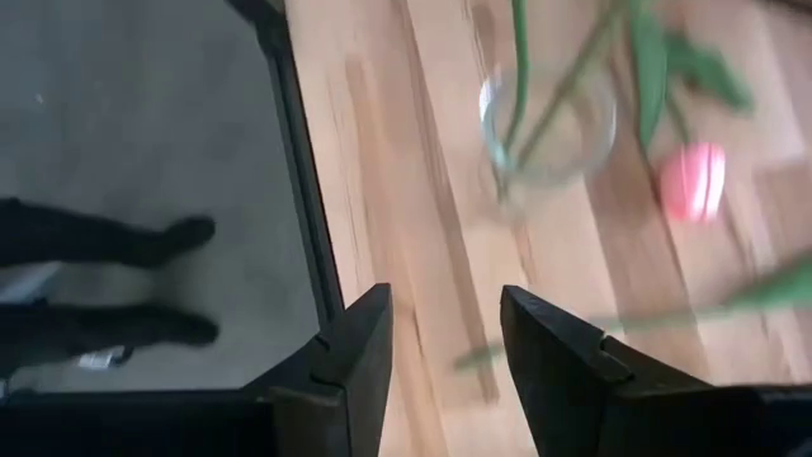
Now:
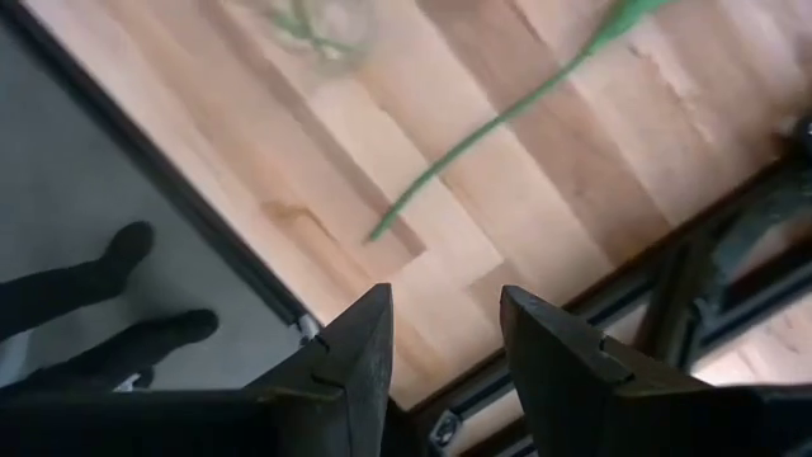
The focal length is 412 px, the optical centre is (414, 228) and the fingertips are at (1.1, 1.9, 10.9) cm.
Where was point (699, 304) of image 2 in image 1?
out of view
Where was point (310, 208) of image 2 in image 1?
[416, 312]
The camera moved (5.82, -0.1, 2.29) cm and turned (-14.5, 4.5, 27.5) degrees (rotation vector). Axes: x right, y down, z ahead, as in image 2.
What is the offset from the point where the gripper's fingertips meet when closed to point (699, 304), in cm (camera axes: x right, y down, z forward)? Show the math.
Match in image 1: out of view, so can't triangulate
Depth ≈ 20.8 cm
Right of the camera ≈ 14.6 cm
Down from the camera ≈ 3.9 cm
Offset = (right, down, depth) − fingertips = (14.6, 3.9, 20.8) − (1.1, 1.9, 10.9) = (13.5, 2.0, 9.9) cm
Between the fingers? no
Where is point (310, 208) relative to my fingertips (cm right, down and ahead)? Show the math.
Match in image 1: (416, 312)
Lens distortion: small
Corrected for the turn = (416, 312) rotated by (14.5, -4.5, -27.5) degrees = (398, 208)
Parallax in x = 398 − 310 = 88 px
Pixels from centre = 398 − 414 = -16 px
Depth = (focal length × move right − pixels from centre × move ahead) / parallax = (412 × 5.82 − (-16) × 2.29) / 88 = (2397.84 − (-36.64)) / 88 = 2434.48 / 88 = 27.7 cm
Right of the camera = (x − centre x) × depth / focal length = (310 − 414) × 27.7 / 412 = -7.0 cm
Down from the camera = (y − centre y) × depth / focal length = (208 − 228) × 27.7 / 412 = -1.3 cm
Offset = (right, down, depth) − fingertips = (-7.0, -1.3, 27.7) − (1.1, 1.9, 10.9) = (-8.1, -3.2, 16.8) cm
Between the fingers? no
